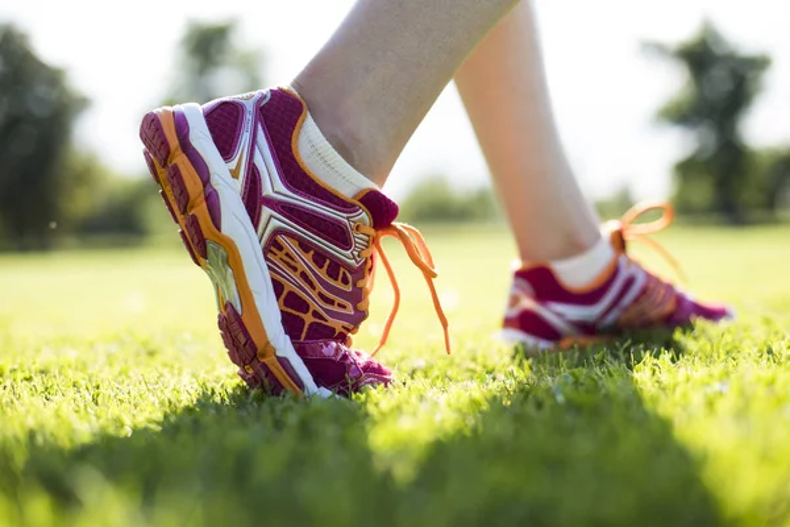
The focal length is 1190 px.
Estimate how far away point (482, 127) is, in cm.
99.7
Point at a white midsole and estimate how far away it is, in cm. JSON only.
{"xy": [246, 245], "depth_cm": 72.1}
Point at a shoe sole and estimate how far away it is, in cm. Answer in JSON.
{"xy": [224, 247], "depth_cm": 71.7}
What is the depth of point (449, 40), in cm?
72.8
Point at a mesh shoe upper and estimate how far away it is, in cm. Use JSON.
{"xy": [306, 229], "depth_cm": 74.0}
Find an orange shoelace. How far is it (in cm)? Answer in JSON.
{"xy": [416, 258], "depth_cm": 79.7}
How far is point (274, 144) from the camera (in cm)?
74.0
